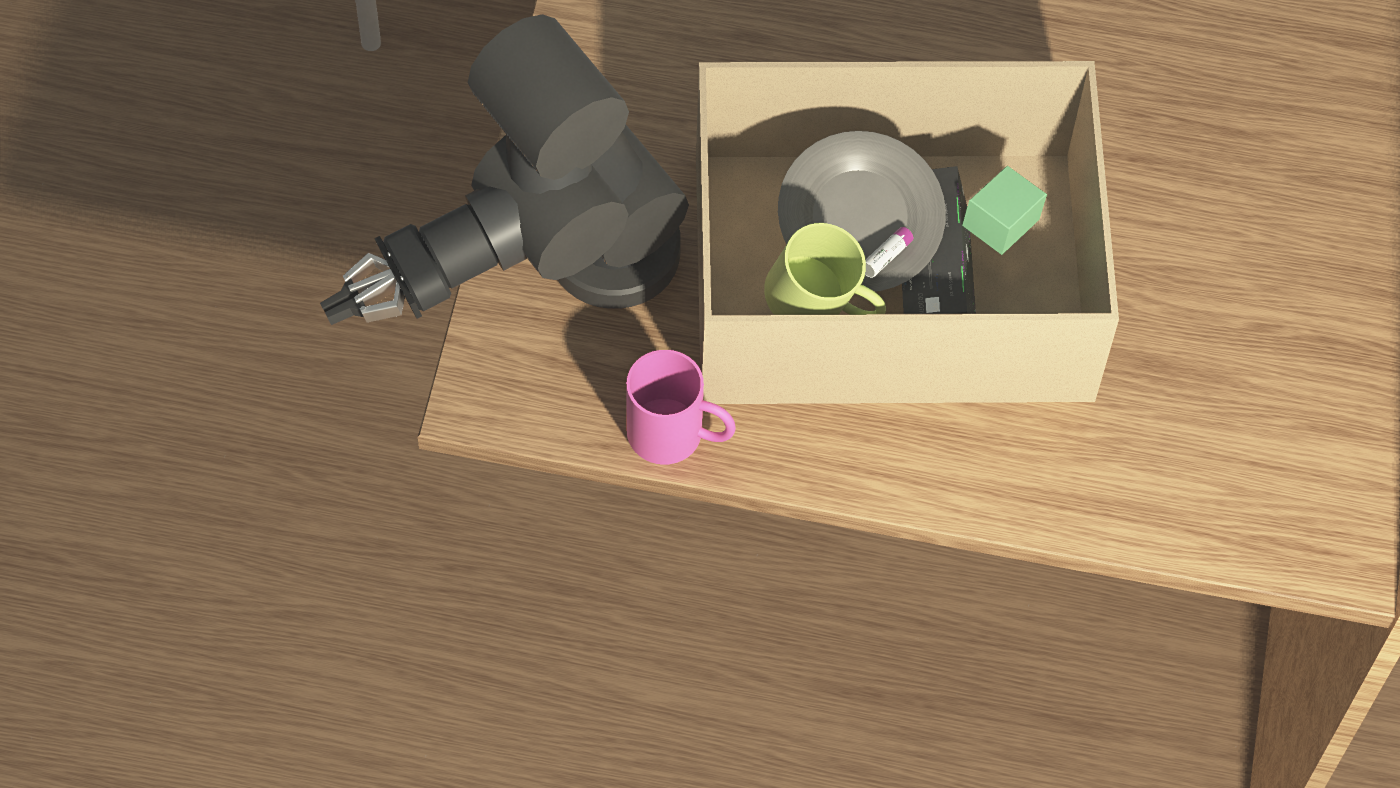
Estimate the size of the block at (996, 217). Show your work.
True size ~ 7.6 cm
Opposite edges: (977, 236), (1031, 183)
Size in pixels = sqrt((1031 - 977)**2 + (236 - 183)**2) = 76 px
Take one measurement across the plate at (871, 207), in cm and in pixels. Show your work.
True size ~ 16.8 cm
Opposite edges: (792, 164), (938, 244)
Size in pixels = sqrt((938 - 792)**2 + (244 - 164)**2) = 166 px
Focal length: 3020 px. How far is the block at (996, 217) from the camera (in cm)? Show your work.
Depth = focal length * true size / size in pixels = 3020 * 7.6 / 76 = 302.0 cm
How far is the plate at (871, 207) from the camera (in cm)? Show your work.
Depth = focal length * true size / size in pixels = 3020 * 16.8 / 166 = 305.6 cm
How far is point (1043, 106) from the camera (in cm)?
311.9
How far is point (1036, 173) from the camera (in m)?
3.19
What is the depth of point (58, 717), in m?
3.82
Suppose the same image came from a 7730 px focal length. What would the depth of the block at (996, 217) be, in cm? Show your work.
Depth = focal length * true size / size in pixels = 7730 * 7.6 / 76 = 773.0 cm
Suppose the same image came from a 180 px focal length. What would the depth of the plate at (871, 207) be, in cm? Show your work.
Depth = focal length * true size / size in pixels = 180 * 16.8 / 166 = 18.2 cm
